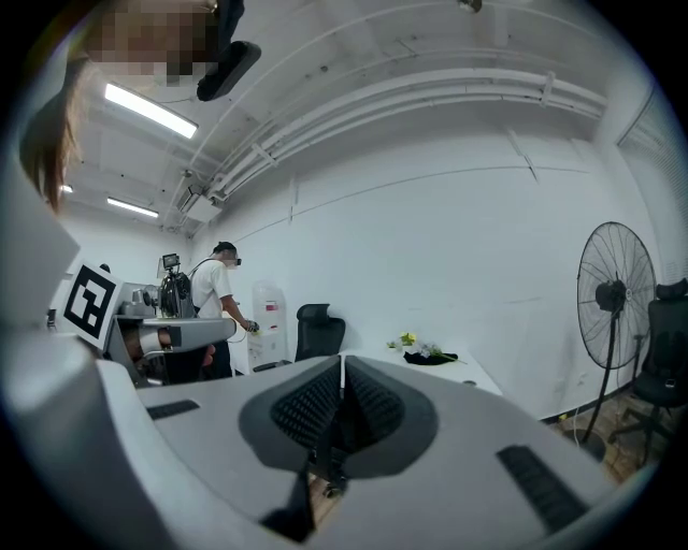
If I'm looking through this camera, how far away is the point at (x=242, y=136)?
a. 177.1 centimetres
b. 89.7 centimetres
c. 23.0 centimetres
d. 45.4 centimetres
a.
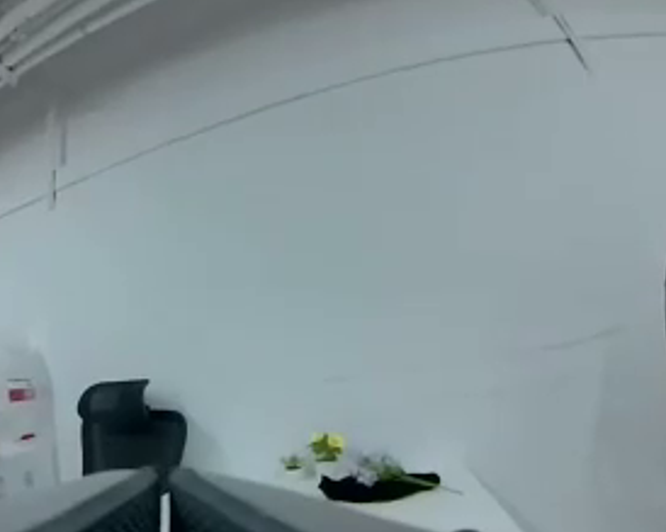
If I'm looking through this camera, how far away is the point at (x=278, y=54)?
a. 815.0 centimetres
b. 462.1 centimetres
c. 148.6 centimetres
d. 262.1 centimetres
c.
